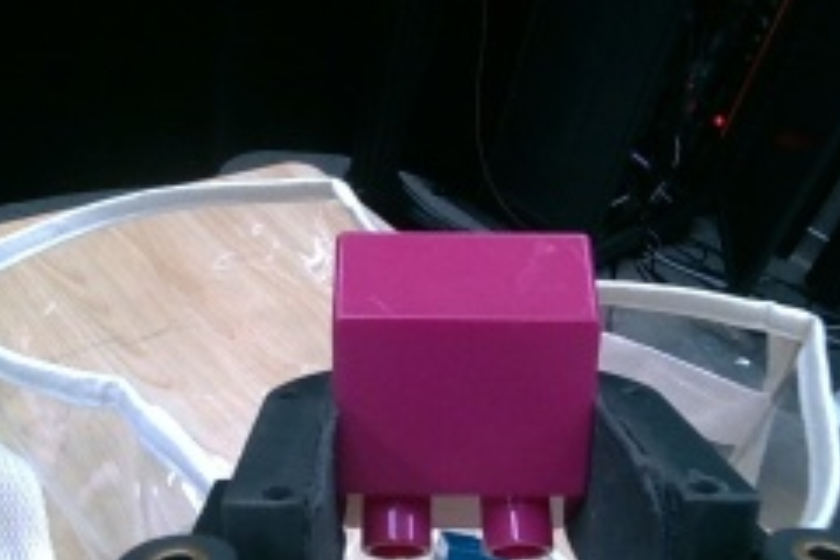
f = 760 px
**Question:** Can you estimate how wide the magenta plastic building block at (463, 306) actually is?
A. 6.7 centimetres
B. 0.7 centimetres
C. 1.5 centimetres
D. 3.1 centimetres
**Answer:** D.

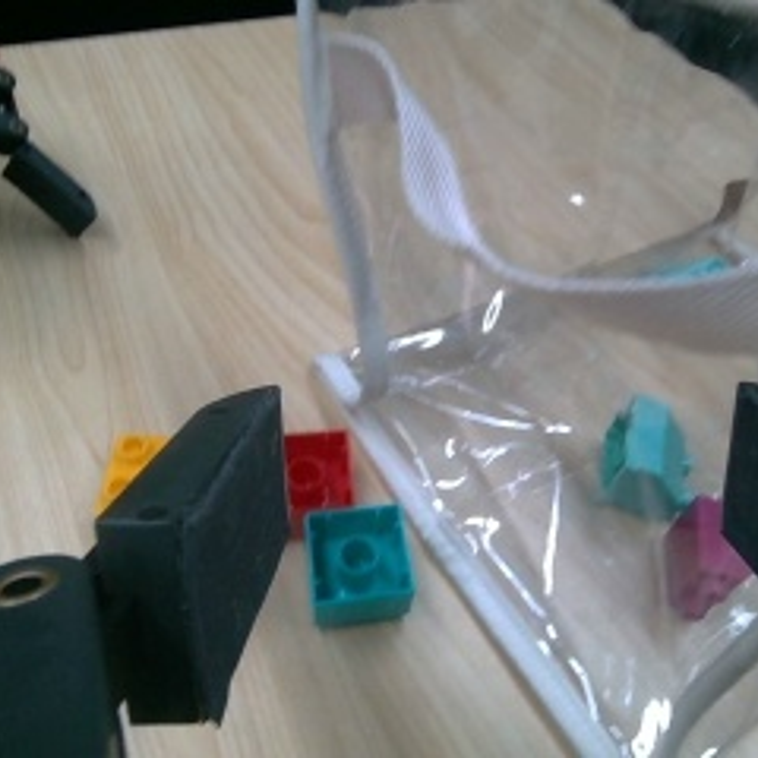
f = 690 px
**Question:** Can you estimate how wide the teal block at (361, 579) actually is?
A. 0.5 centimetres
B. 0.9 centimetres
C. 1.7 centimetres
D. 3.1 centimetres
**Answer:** D.

